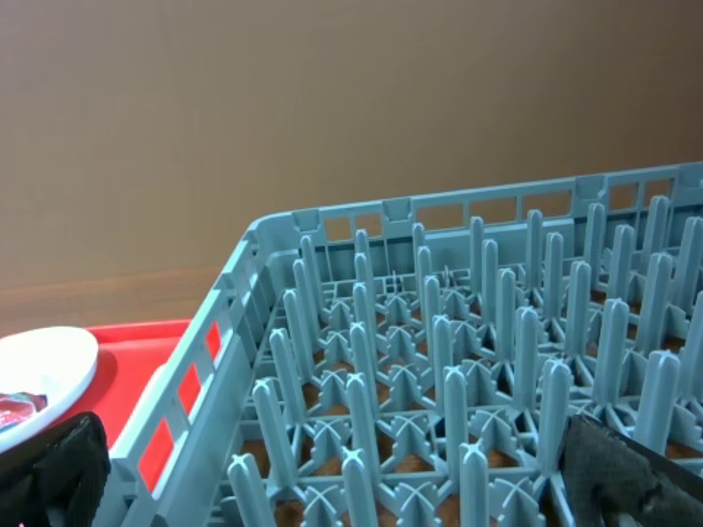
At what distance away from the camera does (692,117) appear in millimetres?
564

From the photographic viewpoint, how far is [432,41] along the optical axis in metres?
0.53

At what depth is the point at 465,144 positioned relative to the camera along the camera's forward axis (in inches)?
22.92

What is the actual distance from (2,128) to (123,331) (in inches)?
13.00

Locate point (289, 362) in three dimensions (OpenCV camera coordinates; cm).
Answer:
(-4.2, 6.7, 32.0)

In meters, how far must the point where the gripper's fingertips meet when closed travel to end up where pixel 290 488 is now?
0.23

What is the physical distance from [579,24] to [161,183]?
52.8 cm

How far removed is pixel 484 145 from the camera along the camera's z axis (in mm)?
583

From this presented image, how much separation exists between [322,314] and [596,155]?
0.39 metres

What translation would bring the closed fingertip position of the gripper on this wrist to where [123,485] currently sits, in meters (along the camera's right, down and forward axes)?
(-0.104, 0.070, 0.125)

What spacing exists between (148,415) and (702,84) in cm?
65.1

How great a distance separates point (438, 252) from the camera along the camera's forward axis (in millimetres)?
507

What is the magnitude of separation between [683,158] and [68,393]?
0.71 m

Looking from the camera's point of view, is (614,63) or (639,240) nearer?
(639,240)

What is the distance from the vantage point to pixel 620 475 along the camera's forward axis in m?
0.08

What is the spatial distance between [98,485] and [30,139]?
0.65 meters

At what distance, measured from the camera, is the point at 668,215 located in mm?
477

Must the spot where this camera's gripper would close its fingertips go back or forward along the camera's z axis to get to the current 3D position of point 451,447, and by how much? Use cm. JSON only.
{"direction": "forward", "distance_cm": 18.7}

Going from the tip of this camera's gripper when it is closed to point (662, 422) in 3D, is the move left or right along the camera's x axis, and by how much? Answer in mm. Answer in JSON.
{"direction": "right", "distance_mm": 170}

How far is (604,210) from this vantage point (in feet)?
1.54

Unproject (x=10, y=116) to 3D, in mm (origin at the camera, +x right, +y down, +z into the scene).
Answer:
(-430, -186, 577)

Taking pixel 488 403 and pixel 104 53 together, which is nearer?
pixel 488 403

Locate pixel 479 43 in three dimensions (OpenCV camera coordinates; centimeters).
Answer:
(14.3, -24.6, 53.4)

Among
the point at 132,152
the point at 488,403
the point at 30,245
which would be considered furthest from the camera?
the point at 30,245

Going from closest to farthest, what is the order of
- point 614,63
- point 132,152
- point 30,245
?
point 614,63 < point 132,152 < point 30,245

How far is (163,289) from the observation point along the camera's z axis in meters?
0.61

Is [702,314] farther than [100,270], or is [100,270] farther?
[100,270]
